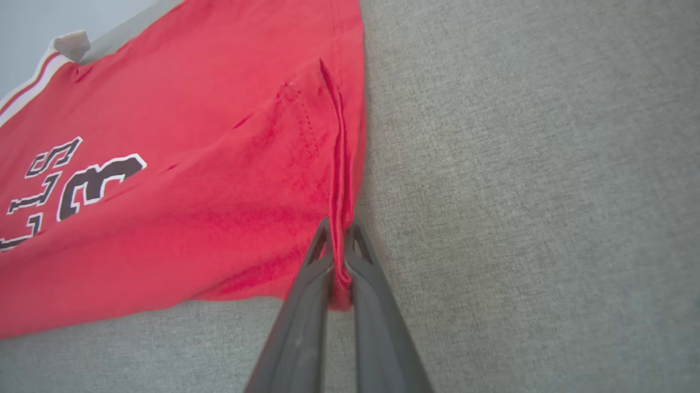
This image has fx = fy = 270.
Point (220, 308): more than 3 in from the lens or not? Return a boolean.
True
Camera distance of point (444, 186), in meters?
Around 0.113 m.
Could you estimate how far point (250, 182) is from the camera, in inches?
It's roughly 5.1 in from the lens.
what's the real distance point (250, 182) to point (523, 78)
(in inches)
Around 5.3 in, point to point.
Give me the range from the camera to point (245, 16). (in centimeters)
Maybe 18.9 cm.
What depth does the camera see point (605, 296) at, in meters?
The camera is 0.086 m from point (605, 296).
